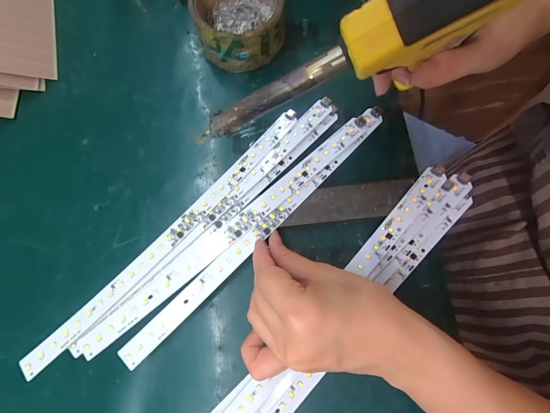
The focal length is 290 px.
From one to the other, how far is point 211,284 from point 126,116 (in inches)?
7.50

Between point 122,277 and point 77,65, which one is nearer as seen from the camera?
point 122,277

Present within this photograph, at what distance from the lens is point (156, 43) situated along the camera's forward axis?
0.311 m

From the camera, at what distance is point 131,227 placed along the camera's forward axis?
0.258m

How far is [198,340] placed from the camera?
0.231 metres

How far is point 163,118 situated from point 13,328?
223 mm

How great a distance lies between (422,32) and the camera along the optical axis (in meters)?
0.132

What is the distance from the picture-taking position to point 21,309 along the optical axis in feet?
0.793

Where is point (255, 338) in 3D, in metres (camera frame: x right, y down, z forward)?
(-0.014, 0.094, 0.203)

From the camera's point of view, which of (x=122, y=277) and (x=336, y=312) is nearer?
(x=336, y=312)

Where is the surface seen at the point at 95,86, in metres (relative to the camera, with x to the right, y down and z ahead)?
(-0.187, -0.125, 0.297)

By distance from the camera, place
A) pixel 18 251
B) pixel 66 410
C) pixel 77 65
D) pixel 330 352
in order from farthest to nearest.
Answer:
pixel 77 65 > pixel 18 251 > pixel 66 410 > pixel 330 352

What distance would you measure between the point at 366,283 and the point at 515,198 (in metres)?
0.204

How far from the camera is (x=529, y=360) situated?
273 millimetres

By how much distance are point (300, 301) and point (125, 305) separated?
145 mm

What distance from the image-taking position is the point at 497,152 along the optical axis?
0.312m

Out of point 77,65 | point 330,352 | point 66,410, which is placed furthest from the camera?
point 77,65

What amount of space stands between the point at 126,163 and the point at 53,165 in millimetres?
70

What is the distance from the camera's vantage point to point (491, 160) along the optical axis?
31.1 cm

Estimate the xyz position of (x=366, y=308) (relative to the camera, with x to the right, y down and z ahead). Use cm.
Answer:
(5.5, 6.2, 17.3)

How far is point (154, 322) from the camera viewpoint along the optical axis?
21.9 cm

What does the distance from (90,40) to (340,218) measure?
32.3 centimetres

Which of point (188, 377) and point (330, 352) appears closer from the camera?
point (330, 352)
